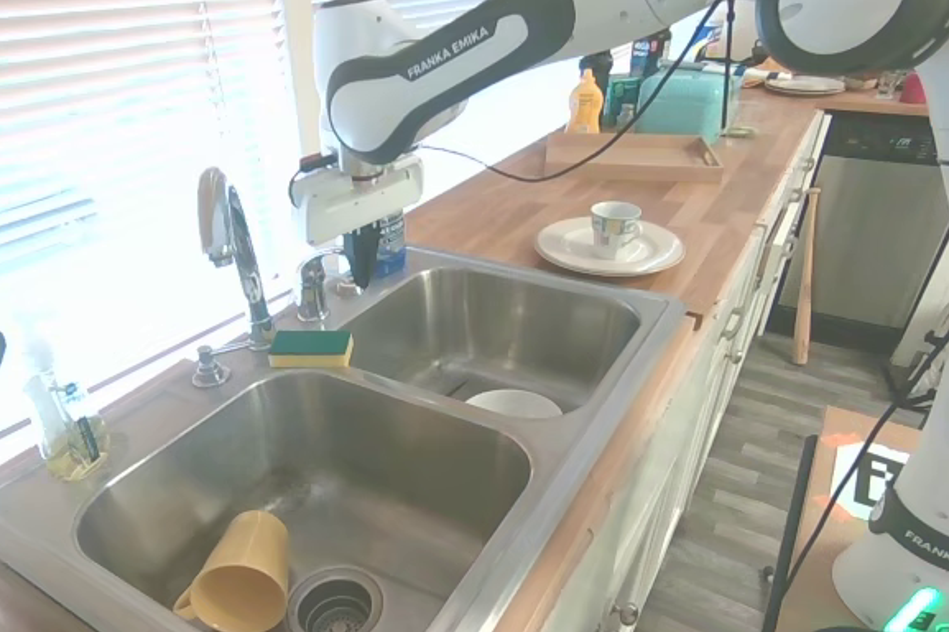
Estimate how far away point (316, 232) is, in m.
0.777
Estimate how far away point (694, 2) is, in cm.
51.9
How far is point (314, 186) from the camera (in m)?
0.745
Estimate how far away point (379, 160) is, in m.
0.645
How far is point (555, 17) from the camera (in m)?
0.519
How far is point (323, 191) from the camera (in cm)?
75.6
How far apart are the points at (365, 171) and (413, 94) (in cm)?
18.6
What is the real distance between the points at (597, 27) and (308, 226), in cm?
37.9
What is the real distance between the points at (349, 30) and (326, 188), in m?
0.167
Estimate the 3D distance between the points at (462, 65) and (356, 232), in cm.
31.3
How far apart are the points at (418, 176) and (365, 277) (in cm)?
15.0
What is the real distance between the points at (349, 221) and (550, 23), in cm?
35.8
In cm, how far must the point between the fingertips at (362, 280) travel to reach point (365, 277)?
1.7
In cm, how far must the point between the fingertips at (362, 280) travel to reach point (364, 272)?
2.4
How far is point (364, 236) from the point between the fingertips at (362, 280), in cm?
7.4
